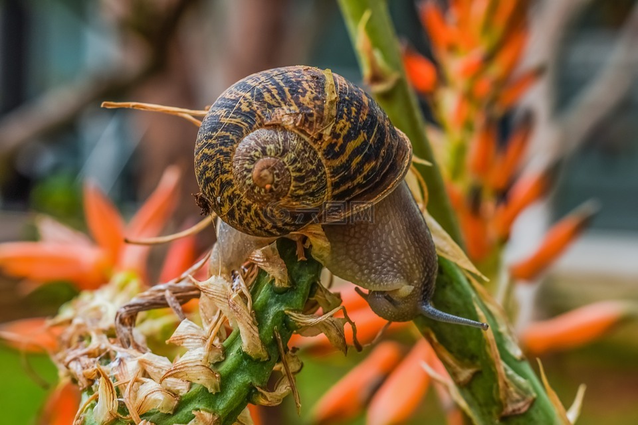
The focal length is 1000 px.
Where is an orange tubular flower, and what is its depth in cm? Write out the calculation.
Pixel: (554, 243)
Edge pixels: (514, 278), (595, 203)
Size in pixels = √((595 - 514)² + (278 - 203)²) = 110 px
Physical size ≈ 2.4 cm
Distance = focal length · physical size / size in pixels = 1000 · 2.4 / 110 = 21.8 cm
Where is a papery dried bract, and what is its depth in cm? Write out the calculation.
Pixel: (234, 313)
Edge pixels: (210, 278), (266, 358)
Size in pixels = √((266 - 210)² + (358 - 278)²) = 98 px
Physical size ≈ 1.3 cm
Distance = focal length · physical size / size in pixels = 1000 · 1.3 / 98 = 13.3 cm
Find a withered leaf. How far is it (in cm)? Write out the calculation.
Pixel: (508, 379)
Edge pixels: (476, 306), (522, 412)
Size in pixels = √((522 - 476)² + (412 - 306)²) = 116 px
Physical size ≈ 1.7 cm
Distance = focal length · physical size / size in pixels = 1000 · 1.7 / 116 = 14.7 cm
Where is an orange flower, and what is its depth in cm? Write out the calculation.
Pixel: (575, 327)
Edge pixels: (523, 344), (635, 306)
Size in pixels = √((635 - 523)² + (344 - 306)²) = 118 px
Physical size ≈ 2.6 cm
Distance = focal length · physical size / size in pixels = 1000 · 2.6 / 118 = 22.0 cm
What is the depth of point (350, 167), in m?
0.140
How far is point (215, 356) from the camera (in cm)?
13.2
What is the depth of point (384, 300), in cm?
15.0
